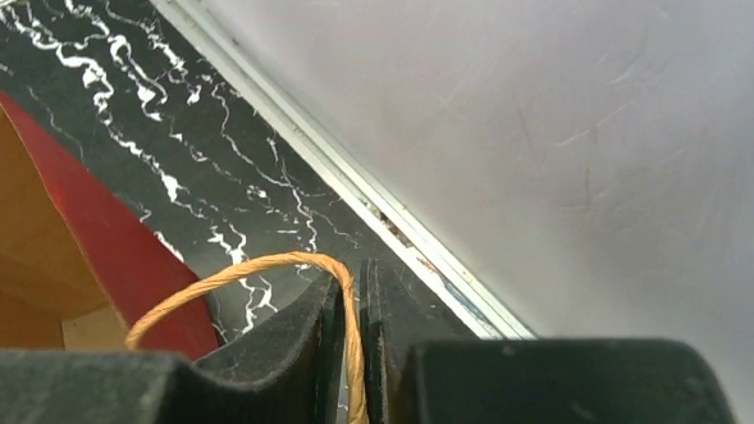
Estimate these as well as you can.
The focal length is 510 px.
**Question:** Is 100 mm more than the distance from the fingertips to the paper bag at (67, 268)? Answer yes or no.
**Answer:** No.

